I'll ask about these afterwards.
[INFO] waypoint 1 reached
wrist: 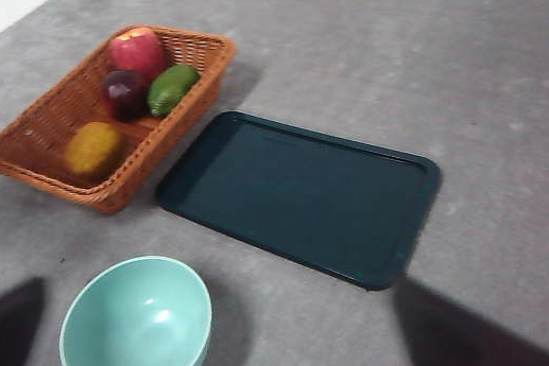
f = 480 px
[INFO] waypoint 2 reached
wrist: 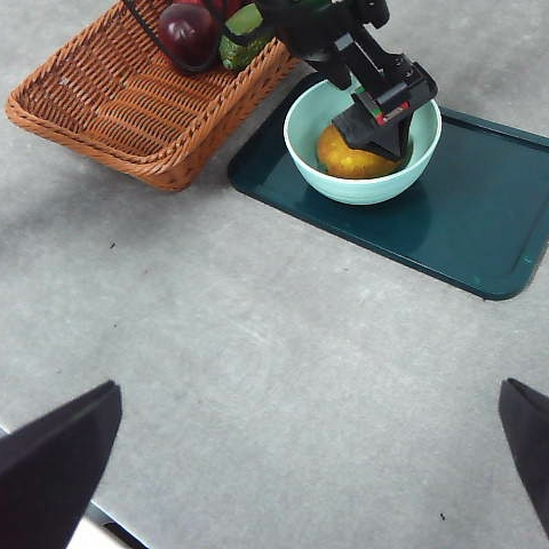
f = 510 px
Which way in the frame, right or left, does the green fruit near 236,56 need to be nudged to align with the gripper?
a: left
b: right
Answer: b
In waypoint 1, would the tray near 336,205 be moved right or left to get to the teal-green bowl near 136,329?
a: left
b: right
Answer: a
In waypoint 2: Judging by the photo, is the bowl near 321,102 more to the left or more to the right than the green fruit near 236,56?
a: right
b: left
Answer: a
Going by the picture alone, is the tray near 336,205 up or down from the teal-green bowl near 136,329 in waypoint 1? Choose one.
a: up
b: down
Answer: a
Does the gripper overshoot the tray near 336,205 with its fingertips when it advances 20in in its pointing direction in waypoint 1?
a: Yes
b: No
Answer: a
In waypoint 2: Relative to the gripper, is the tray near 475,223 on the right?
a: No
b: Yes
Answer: b
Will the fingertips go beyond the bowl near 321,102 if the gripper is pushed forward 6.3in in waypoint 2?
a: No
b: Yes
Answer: a
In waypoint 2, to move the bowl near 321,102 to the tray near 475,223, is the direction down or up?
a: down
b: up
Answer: a
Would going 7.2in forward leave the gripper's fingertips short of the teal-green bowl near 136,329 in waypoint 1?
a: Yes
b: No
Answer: a
